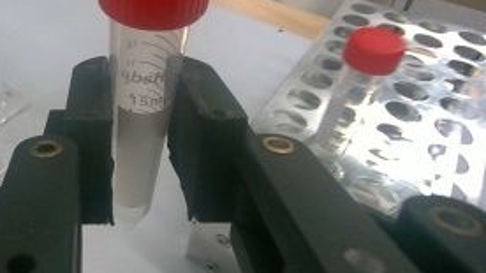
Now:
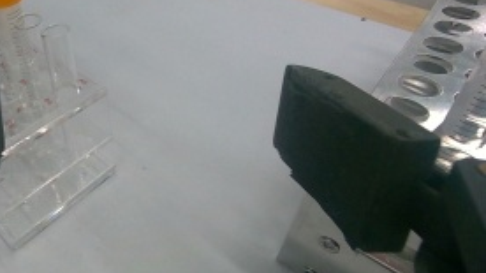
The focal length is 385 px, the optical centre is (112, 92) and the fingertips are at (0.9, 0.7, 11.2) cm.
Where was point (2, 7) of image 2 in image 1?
out of view
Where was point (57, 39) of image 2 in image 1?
out of view
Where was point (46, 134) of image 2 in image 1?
out of view
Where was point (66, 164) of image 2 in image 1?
out of view
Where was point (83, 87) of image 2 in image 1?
[9, 99]
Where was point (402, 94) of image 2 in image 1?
[291, 105]
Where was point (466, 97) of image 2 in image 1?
[336, 110]
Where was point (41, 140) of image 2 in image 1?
out of view
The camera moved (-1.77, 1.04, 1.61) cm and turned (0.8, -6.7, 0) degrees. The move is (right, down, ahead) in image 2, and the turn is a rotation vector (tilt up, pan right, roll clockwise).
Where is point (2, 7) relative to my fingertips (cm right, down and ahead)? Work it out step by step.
Same point in image 1: out of view, so can't triangulate
Estimated depth ≈ 20.4 cm
Right of the camera = (x - centre x) × depth / focal length = (2 - 112) × 20.4 / 385 = -5.8 cm
Down from the camera = (y - centre y) × depth / focal length = (7 - 92) × 20.4 / 385 = -4.5 cm
Offset = (right, down, depth) - fingertips = (-5.8, -4.5, 20.4) - (0.9, 0.7, 11.2) = (-6.7, -5.2, 9.2) cm
If I closed now, would that point be between the fingertips? no
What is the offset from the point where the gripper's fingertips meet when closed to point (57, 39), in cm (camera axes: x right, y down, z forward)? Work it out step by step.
Same point in image 1: out of view, so can't triangulate
Estimated depth ≈ 19.2 cm
Right of the camera = (x - centre x) × depth / focal length = (57 - 112) × 19.2 / 385 = -2.7 cm
Down from the camera = (y - centre y) × depth / focal length = (39 - 92) × 19.2 / 385 = -2.6 cm
Offset = (right, down, depth) - fingertips = (-2.7, -2.6, 19.2) - (0.9, 0.7, 11.2) = (-3.6, -3.3, 8.0) cm
If I closed now, would that point be between the fingertips? no
